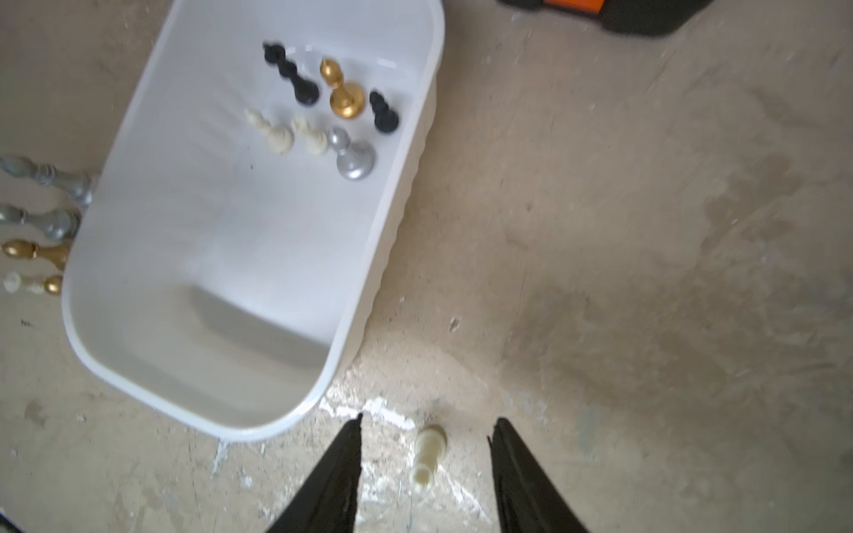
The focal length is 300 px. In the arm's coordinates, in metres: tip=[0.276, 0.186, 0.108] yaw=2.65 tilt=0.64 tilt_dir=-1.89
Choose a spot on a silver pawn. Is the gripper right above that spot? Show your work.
Silver pawn: pixel (356, 156)
Spot straight below the gripper: (446, 377)
Error right in the picture: about -0.059 m
Error up in the picture: about 0.137 m
Picture right, in the arm's axes = (cos(yaw), sin(yaw)) = (cos(2.65), sin(2.65)) = (-0.882, 0.472)
Picture up, in the arm's axes = (-sin(yaw), cos(yaw)) = (-0.472, -0.882)
Move = error right * picture right + error up * picture up = -0.059 * (-0.882, 0.472) + 0.137 * (-0.472, -0.882) = (-0.013, -0.149) m
New position = tip + move = (0.276, 0.186) + (-0.013, -0.149) = (0.263, 0.037) m
Distance to move = sqrt((-0.013)^2 + (-0.149)^2) = 0.150 m
Lined up (within 0.02 m)? 0.150 >= 0.02, so no
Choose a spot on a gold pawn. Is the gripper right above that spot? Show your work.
Gold pawn: pixel (348, 93)
Spot straight below the gripper: (446, 377)
Error right in the picture: about -0.065 m
Error up in the picture: about 0.179 m
Picture right, in the arm's axes = (cos(yaw), sin(yaw)) = (cos(2.65), sin(2.65)) = (-0.882, 0.472)
Picture up, in the arm's axes = (-sin(yaw), cos(yaw)) = (-0.472, -0.882)
Move = error right * picture right + error up * picture up = -0.065 * (-0.882, 0.472) + 0.179 * (-0.472, -0.882) = (-0.027, -0.189) m
New position = tip + move = (0.276, 0.186) + (-0.027, -0.189) = (0.249, -0.003) m
Distance to move = sqrt((-0.027)^2 + (-0.189)^2) = 0.191 m
Lined up (within 0.02 m)? 0.191 >= 0.02, so no
